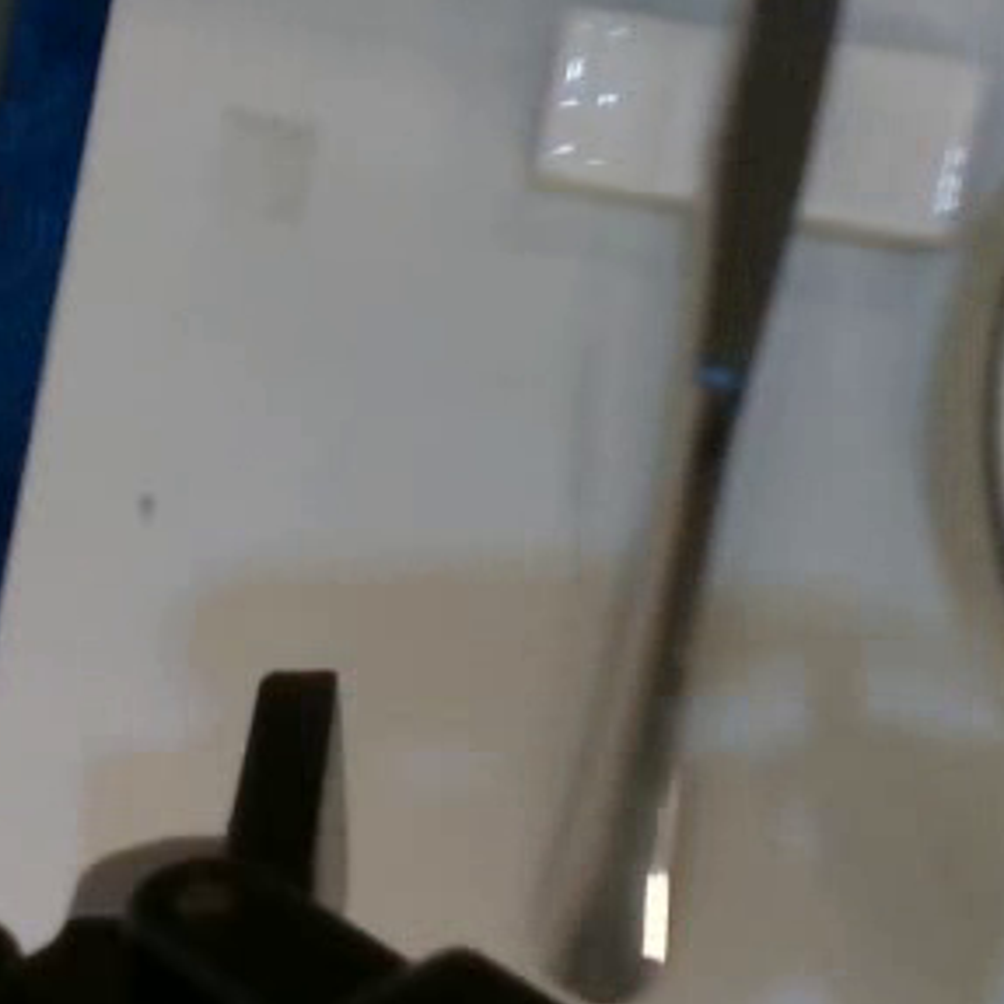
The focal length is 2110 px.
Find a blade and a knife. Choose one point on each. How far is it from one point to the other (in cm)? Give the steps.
Blade: pixel (774, 96), depth ≈ 35.4 cm
Knife: pixel (610, 858), depth ≈ 37.7 cm
Gap across the image ≈ 13.5 cm
Depth gap = 37.7 − 35.4 = 2.3 cm
Total distance = √(gap across the image² + depth gap²) = √(13.5² + 2.3²) = 13.7 cm
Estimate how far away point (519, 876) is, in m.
0.38
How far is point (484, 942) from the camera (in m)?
0.38
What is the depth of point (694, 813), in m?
0.38
